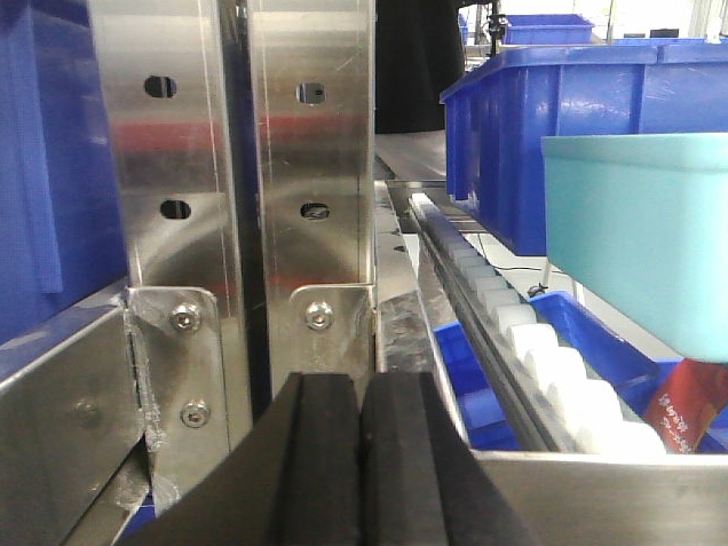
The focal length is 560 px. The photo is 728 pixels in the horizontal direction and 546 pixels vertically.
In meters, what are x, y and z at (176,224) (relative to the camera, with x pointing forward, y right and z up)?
(0.252, -0.084, 0.022)

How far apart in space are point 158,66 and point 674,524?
0.241 m

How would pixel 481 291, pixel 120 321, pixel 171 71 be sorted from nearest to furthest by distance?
pixel 171 71 < pixel 120 321 < pixel 481 291

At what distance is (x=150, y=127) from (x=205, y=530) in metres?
0.200

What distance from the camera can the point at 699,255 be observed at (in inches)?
10.04

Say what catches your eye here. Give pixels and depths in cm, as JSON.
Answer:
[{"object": "aqua bin", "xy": [638, 234], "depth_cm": 30.9}, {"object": "steel uprights", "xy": [311, 169], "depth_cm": 23.8}]

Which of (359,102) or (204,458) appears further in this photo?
(204,458)

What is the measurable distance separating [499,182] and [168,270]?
346mm

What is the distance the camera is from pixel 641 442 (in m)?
0.233

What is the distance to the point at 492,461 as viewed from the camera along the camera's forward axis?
0.157 m

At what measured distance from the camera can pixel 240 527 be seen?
7.0cm

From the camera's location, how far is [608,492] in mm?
163

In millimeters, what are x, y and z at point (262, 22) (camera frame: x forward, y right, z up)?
(233, -42, 105)

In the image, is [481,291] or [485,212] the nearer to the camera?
[481,291]

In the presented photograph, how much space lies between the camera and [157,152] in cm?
23.6

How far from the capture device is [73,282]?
311 millimetres

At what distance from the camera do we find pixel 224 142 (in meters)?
0.223
